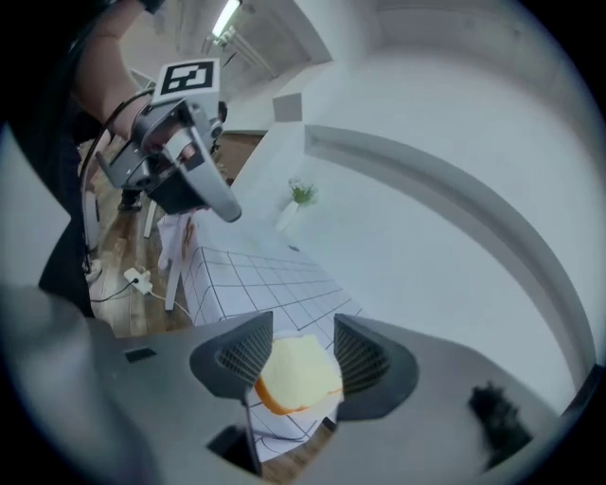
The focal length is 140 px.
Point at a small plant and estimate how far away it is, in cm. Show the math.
Position in the image: (304, 194)
Edges: (291, 189), (313, 197)
Size in pixels = √((313 − 291)² + (197 − 189)²) = 23 px
True size ≈ 14.7 cm
Depth = focal length × true size / size in pixels = 140 × 14.7 / 23 = 89.5 cm
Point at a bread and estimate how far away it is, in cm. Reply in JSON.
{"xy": [299, 374], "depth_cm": 17.7}
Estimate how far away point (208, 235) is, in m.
0.358
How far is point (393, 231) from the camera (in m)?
0.613
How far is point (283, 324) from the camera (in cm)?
27.0
